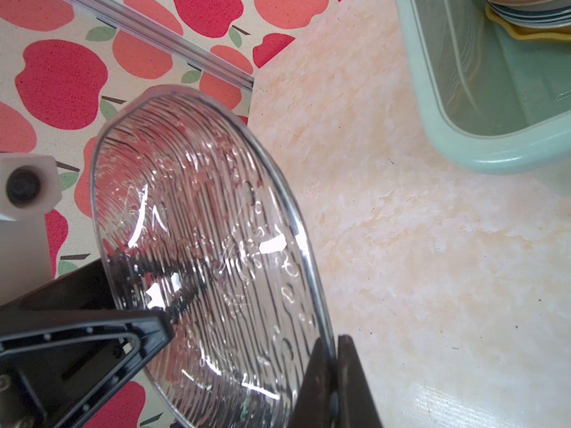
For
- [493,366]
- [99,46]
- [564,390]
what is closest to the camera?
[564,390]

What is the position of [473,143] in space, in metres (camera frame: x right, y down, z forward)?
(0.088, -0.031, 0.115)

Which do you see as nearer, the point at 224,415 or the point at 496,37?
the point at 224,415

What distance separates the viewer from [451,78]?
0.152m

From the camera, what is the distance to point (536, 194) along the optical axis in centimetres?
23.0

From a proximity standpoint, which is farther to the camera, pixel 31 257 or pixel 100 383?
pixel 31 257

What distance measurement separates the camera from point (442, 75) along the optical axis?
0.145m

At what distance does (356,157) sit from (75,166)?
1.995 feet

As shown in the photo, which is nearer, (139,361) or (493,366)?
(139,361)

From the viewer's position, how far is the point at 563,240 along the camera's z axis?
0.211m

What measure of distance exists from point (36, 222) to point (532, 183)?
1.283 feet

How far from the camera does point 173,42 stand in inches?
30.46

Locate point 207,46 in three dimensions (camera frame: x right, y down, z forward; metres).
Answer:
(-0.212, -0.441, 0.793)

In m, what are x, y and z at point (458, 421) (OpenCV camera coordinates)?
(0.177, 0.197, 0.269)

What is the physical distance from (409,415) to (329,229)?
0.257 m

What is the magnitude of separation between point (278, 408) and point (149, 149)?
0.442 feet

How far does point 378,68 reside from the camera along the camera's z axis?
16.91 inches

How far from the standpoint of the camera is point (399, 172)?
1.201 ft

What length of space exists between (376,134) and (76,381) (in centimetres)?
40.0

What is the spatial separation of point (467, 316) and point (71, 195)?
2.512ft

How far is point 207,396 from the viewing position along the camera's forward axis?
0.566 feet

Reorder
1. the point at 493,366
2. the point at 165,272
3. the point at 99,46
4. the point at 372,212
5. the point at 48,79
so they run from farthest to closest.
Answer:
the point at 99,46
the point at 48,79
the point at 372,212
the point at 493,366
the point at 165,272

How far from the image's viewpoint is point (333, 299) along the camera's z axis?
0.439 meters
